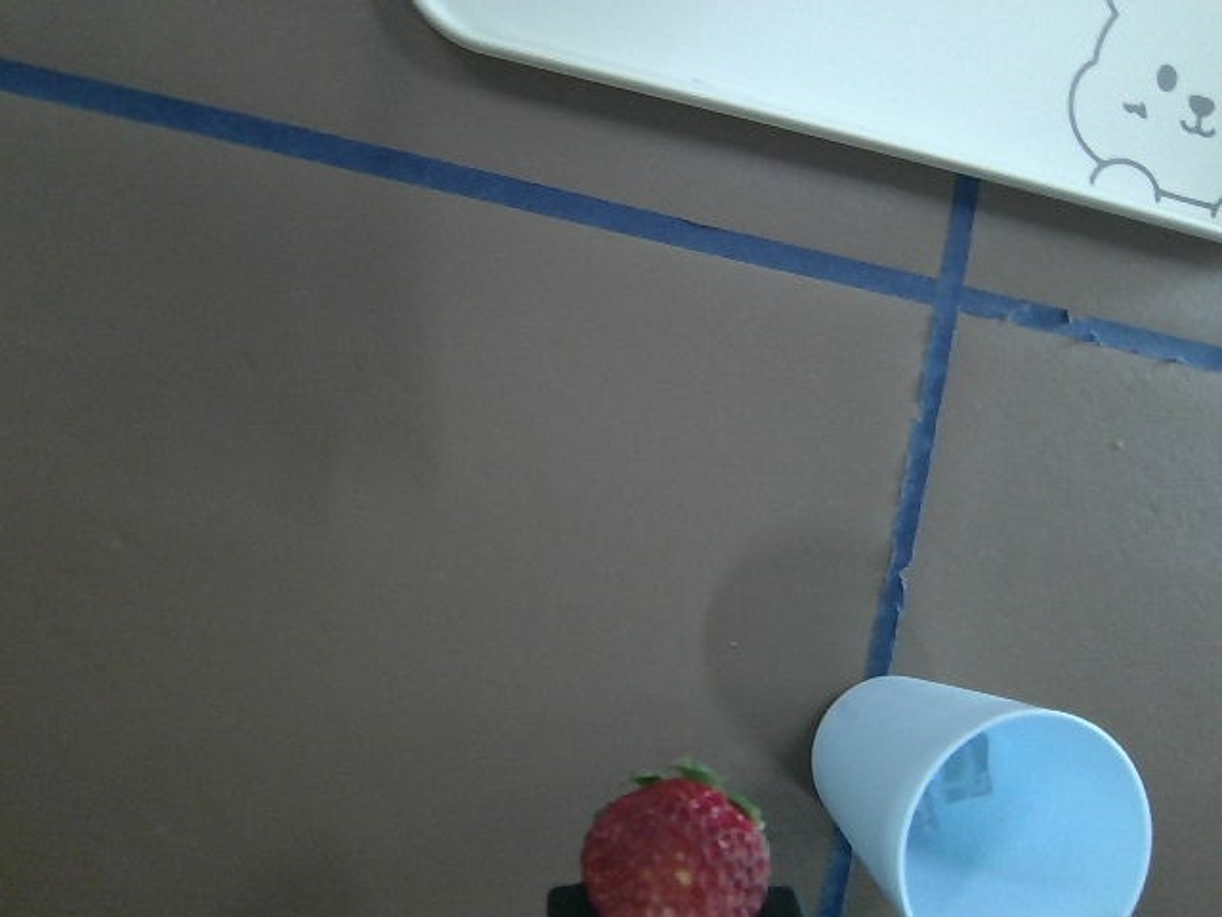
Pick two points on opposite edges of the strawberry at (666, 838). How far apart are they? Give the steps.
Real size ≈ 3.0 cm
Edges: (587, 838), (764, 838)
Size in the image = 764 - 587 = 177 px
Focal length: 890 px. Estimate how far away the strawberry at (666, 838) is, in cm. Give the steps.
Depth = focal length × real size / size in the image = 890 × 3.0 / 177 = 15.1 cm
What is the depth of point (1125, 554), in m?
0.338
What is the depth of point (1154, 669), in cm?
34.1
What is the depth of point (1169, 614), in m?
0.342
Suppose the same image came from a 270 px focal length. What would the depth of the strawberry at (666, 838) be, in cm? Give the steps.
Depth = focal length × real size / size in the image = 270 × 3.0 / 177 = 4.6 cm
